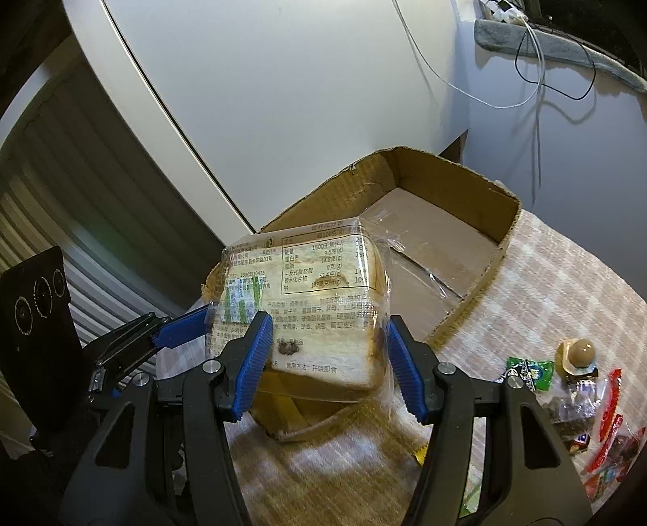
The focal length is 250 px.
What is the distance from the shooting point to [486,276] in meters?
0.150

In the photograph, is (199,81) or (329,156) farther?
(329,156)

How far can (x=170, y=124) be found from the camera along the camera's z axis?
190 mm

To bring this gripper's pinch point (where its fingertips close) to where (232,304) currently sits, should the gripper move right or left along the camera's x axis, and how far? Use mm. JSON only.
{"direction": "left", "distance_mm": 56}

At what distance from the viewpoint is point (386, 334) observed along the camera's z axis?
0.104 m

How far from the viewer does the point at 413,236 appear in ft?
0.806

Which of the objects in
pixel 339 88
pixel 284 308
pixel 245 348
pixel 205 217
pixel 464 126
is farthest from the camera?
pixel 464 126

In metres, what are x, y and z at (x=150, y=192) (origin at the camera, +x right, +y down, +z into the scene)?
(-0.277, -0.099, 0.314)

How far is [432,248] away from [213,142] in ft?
0.845

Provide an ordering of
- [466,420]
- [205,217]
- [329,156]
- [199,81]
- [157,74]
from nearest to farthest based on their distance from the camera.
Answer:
[466,420] < [157,74] < [199,81] < [205,217] < [329,156]

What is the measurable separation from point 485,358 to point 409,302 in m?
0.085

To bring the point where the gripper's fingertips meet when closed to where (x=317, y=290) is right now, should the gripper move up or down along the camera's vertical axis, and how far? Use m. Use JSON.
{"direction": "up", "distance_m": 0.020}

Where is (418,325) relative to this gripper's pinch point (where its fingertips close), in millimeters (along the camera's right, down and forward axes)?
(76, 22, 63)

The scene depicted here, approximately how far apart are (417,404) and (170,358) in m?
0.307

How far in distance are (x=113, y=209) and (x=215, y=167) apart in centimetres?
21.8

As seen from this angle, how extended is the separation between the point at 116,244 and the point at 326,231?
1.305 ft

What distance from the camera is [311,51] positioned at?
0.235 metres

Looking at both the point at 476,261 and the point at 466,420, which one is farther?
the point at 476,261

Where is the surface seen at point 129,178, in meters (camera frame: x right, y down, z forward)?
(-0.301, -0.118, 0.281)

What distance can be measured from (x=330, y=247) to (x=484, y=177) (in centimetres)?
16.5

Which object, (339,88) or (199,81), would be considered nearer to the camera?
(199,81)

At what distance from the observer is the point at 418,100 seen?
38.8 cm

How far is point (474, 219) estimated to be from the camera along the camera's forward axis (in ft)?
0.720

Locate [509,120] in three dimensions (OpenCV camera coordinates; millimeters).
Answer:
(459, -336, 423)

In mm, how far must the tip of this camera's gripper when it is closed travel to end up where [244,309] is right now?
47

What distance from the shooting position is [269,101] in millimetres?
248

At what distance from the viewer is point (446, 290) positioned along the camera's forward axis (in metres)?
0.199
